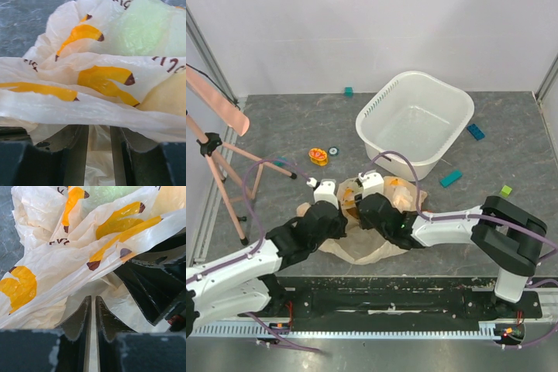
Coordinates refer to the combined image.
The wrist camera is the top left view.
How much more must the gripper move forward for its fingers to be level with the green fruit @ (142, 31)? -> 35 millimetres
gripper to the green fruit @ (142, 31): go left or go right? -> Right
